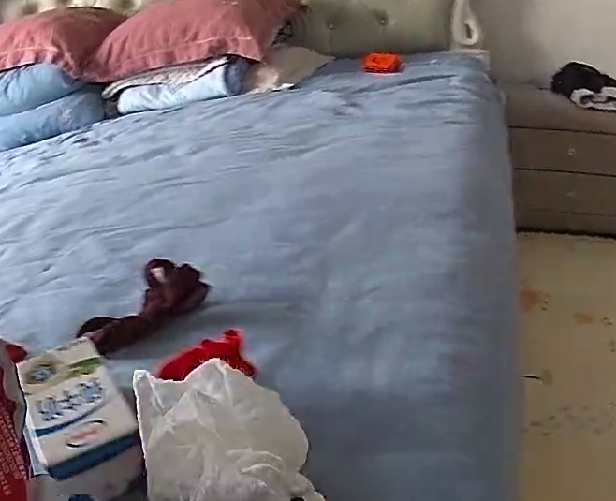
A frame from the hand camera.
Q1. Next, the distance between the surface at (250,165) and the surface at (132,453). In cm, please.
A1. about 60.0 cm

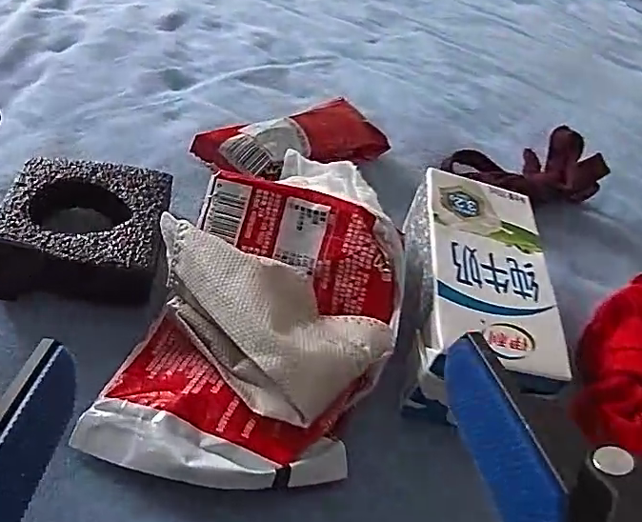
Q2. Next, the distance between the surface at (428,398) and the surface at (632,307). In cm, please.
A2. about 10.5 cm

